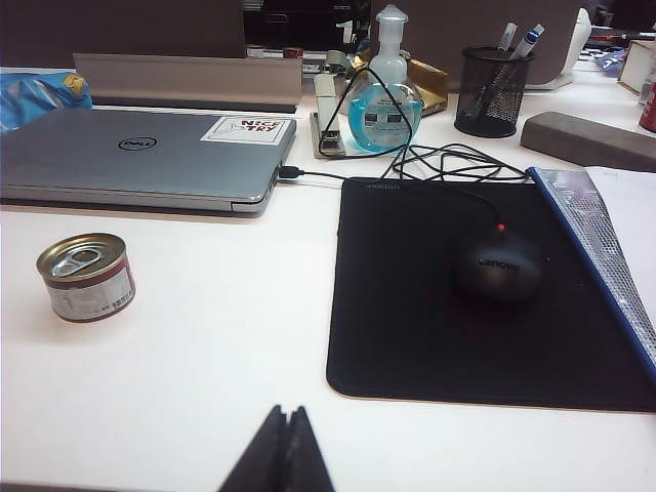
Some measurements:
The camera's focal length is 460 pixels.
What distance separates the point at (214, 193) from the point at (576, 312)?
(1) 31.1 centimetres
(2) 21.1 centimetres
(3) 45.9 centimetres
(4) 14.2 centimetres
(1)

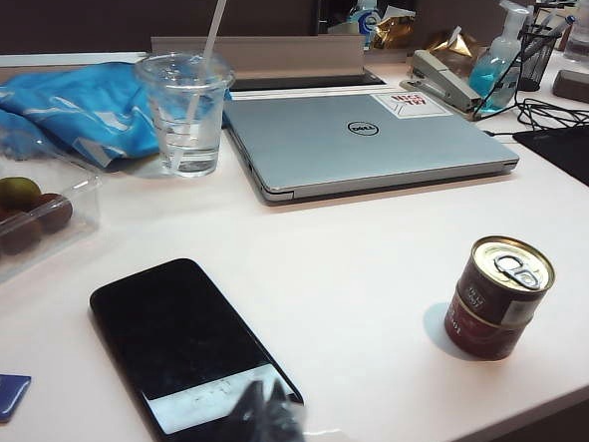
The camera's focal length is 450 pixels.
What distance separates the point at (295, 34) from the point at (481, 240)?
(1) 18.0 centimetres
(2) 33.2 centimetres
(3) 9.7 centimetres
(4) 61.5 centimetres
(4)

